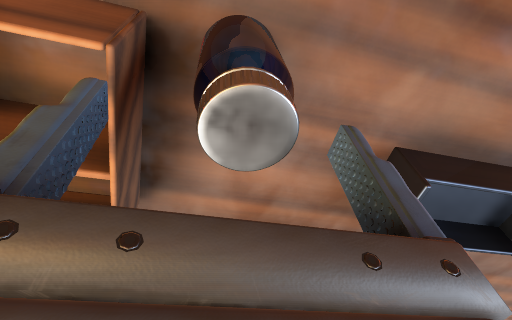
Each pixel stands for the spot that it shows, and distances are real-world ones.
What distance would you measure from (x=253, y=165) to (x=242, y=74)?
0.135ft

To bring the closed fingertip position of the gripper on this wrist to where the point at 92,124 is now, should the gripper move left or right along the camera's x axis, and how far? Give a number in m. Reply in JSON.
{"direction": "left", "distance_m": 0.052}

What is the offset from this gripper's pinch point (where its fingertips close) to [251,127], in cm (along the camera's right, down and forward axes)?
(1.1, 0.5, -2.1)

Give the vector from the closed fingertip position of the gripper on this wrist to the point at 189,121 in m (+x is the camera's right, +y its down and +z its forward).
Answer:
(-0.040, -0.012, 0.093)

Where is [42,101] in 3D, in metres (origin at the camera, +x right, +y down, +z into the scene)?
(-0.155, -0.043, 0.224)

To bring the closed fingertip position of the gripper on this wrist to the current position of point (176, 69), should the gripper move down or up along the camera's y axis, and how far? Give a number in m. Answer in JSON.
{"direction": "up", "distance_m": 0.046}

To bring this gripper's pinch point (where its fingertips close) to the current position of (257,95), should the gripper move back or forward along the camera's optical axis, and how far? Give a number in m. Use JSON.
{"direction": "back", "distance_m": 0.029}

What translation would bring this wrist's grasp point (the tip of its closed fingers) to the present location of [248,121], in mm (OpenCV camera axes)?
(10, 3, -23)

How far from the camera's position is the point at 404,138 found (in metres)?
0.273

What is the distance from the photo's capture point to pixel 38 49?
0.666 ft

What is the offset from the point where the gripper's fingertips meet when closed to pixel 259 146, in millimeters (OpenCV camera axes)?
(14, 13, -15)

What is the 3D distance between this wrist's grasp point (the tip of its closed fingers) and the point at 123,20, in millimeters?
84

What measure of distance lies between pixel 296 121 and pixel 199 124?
0.041 m

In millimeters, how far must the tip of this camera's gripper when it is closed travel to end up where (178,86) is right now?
94

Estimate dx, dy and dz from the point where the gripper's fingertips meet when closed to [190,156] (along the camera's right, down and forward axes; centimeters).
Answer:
(-4.3, 1.6, 11.3)

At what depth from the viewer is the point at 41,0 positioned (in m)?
0.161

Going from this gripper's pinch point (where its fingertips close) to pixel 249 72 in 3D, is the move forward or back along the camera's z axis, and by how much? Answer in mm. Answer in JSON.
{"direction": "back", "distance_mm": 24}

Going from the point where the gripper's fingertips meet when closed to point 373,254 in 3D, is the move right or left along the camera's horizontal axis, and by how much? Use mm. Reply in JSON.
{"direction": "right", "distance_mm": 39}

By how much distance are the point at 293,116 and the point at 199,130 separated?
40mm

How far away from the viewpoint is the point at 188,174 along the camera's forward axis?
0.905ft
